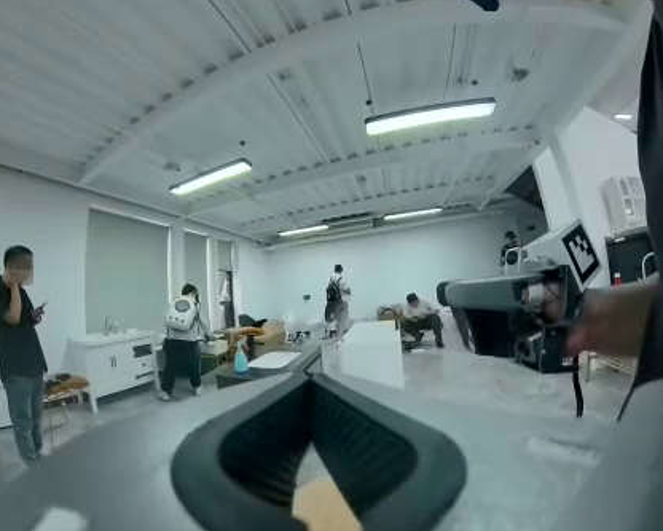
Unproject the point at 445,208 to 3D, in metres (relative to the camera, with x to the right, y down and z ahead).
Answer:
(2.590, -1.275, 5.154)

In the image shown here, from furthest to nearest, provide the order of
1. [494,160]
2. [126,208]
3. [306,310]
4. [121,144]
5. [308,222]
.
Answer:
[306,310] → [308,222] → [494,160] → [126,208] → [121,144]

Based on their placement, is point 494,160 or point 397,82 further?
point 494,160

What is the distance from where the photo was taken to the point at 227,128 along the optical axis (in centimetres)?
203.4

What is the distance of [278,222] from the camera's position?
496.8 centimetres

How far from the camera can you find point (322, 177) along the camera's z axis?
121.68 inches

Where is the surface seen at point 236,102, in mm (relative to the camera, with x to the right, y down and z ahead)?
(-796, -1409, 1724)

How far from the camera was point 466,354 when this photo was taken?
3336 millimetres

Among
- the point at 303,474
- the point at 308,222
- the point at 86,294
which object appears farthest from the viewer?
the point at 308,222

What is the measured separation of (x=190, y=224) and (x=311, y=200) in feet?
7.80

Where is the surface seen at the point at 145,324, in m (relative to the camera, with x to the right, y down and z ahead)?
(-2.762, 0.922, 2.968)

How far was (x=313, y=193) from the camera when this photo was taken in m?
4.09

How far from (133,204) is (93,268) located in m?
1.18

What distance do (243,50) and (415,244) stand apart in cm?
500.2

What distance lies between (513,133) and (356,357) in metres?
3.37

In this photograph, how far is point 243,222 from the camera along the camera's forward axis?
16.601 feet

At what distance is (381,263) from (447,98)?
3.95 meters

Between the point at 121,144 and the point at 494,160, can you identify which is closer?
the point at 121,144

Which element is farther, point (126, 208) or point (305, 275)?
point (305, 275)

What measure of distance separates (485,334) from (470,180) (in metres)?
4.80

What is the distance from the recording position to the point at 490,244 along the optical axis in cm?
510.7

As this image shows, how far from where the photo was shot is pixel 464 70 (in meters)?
1.56

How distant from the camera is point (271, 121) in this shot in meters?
2.07
